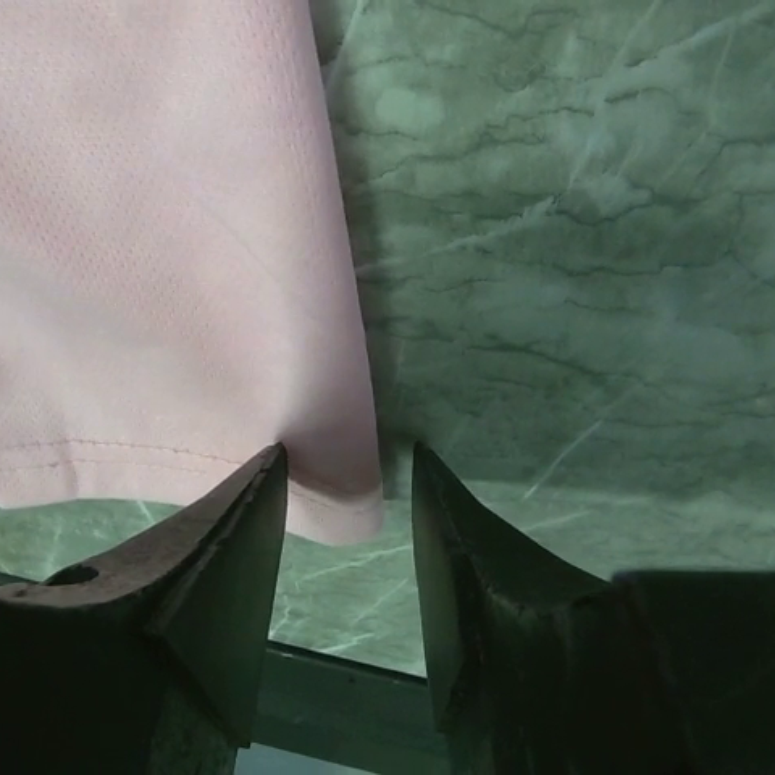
the pink cloth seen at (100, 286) lateral side relative to the gripper: left
the pink cloth approach-axis distance ahead of gripper (cm): 1.2
